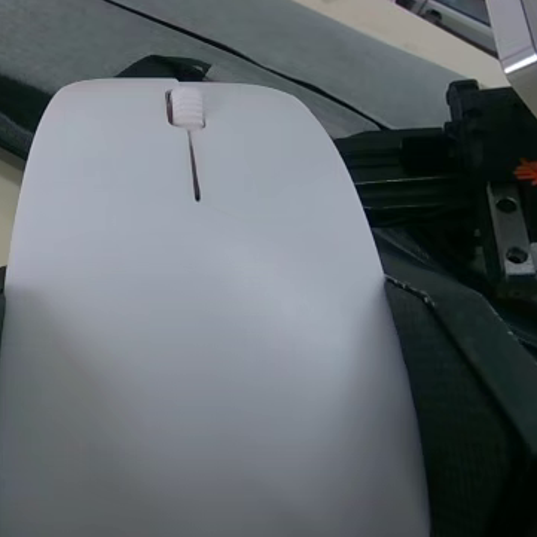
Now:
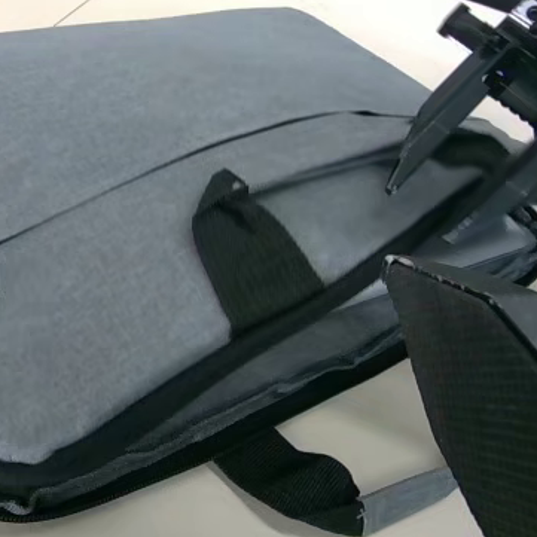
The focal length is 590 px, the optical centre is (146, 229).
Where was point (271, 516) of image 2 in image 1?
hidden
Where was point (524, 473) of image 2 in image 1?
on the gripper
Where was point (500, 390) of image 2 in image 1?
on the gripper
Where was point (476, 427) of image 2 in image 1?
on the gripper
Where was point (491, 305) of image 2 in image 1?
on the gripper
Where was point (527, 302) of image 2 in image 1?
on the gripper
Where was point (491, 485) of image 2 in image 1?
on the gripper
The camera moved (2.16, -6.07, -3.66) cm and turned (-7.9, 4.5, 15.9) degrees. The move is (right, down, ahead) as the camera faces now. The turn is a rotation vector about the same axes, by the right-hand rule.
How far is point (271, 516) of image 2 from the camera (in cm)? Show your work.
In image 1: hidden, so can't triangulate
Estimated depth ≈ 21.0 cm
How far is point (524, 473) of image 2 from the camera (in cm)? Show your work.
In image 1: it moves with the camera, so can't triangulate
Estimated depth ≈ 6.7 cm
